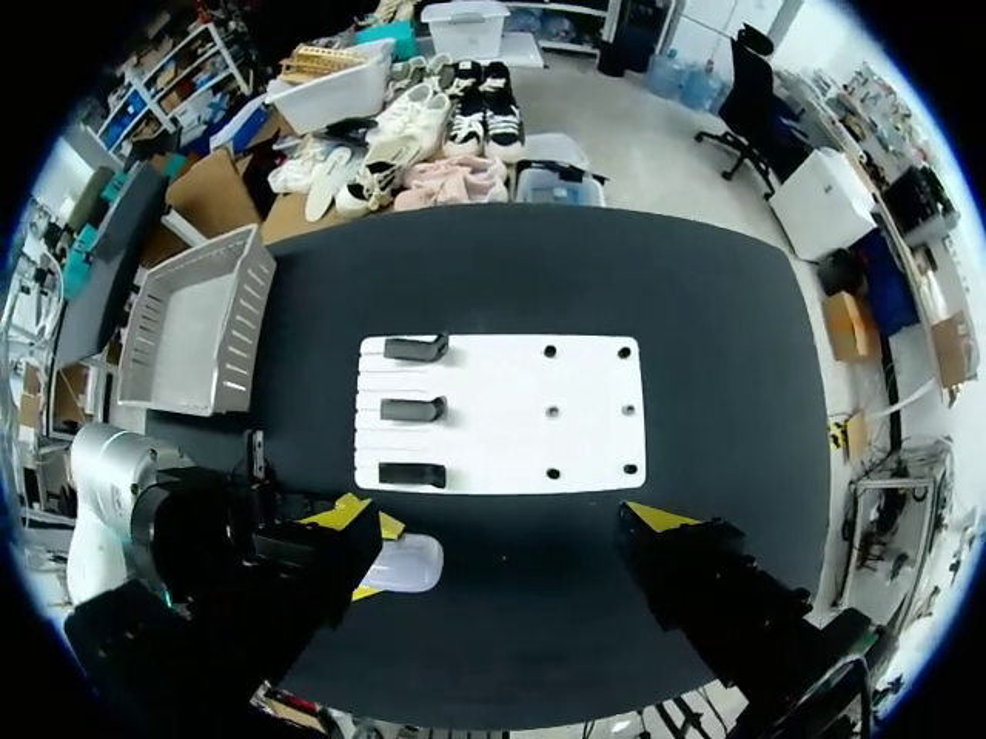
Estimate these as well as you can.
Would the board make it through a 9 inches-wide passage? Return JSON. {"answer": true}
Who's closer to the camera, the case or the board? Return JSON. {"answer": "case"}
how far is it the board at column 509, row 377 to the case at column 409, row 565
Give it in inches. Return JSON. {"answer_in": 8.4}
